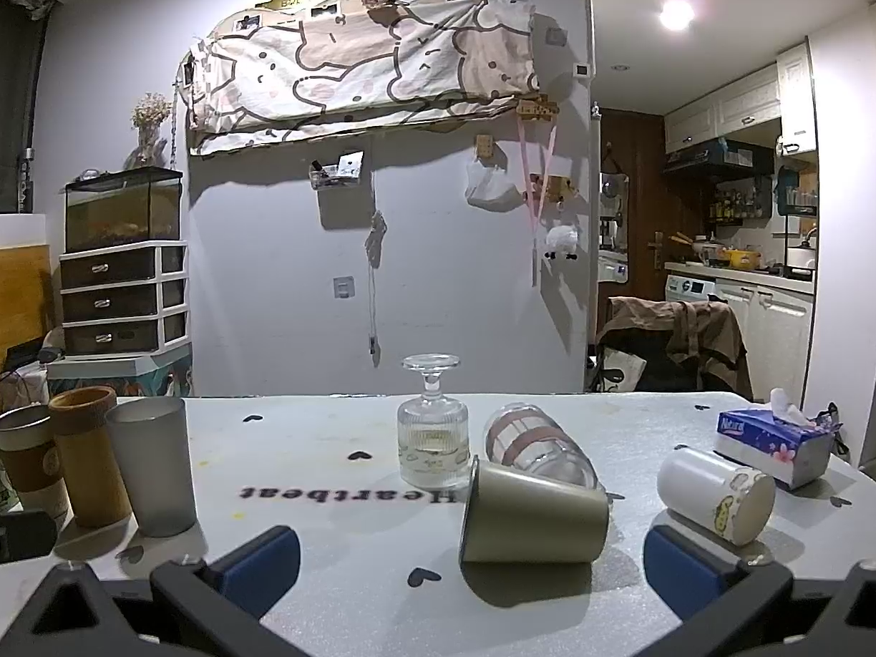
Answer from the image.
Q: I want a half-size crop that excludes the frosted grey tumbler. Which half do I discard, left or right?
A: left
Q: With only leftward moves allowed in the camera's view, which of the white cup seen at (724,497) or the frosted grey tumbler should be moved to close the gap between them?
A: the white cup
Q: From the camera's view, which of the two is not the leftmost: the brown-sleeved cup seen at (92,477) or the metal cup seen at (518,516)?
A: the metal cup
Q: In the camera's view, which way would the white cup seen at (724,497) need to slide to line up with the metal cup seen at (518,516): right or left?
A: left
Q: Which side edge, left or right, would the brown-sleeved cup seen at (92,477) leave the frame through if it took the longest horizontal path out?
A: right
